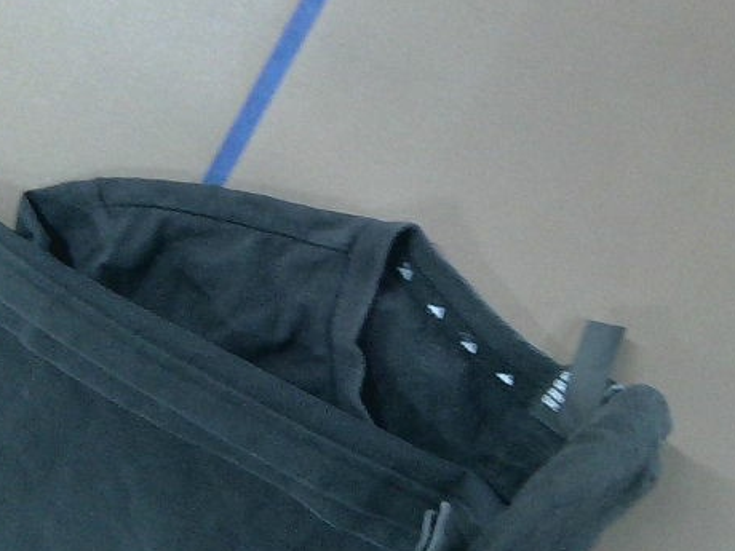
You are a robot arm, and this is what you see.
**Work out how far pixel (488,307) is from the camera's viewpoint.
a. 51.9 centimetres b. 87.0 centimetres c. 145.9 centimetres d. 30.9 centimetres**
d.

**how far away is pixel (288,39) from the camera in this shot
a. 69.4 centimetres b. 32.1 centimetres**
b.

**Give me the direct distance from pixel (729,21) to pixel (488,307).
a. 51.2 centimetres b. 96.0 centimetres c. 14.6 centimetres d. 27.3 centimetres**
c.

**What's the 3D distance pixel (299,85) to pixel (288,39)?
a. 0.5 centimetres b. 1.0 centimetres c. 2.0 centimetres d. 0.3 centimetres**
c.

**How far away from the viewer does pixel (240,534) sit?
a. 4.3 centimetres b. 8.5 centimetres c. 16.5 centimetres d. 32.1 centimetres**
d.

